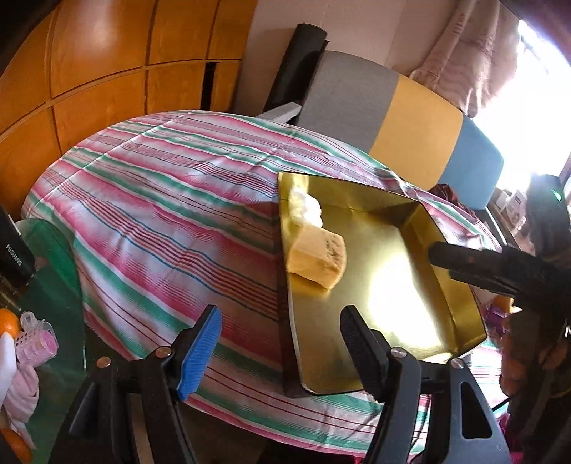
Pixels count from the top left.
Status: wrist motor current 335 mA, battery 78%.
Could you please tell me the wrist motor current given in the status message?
It is 335 mA.
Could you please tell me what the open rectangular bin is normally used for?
It is normally used for holding or storing things.
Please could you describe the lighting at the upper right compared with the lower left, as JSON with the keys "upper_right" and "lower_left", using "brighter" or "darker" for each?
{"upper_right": "brighter", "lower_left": "darker"}
closer one? the striped cloth near (171, 200) / the surface at (244, 430)
The surface at (244, 430) sits closer.
From this vantage point, how far off is the surface at (379, 314)?
It's 237 mm away.
Is it more than 200 mm from the camera to the surface at (197, 193)? True or false?
true
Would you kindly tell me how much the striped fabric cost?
I can't tell what the striped fabric cost from a photo.
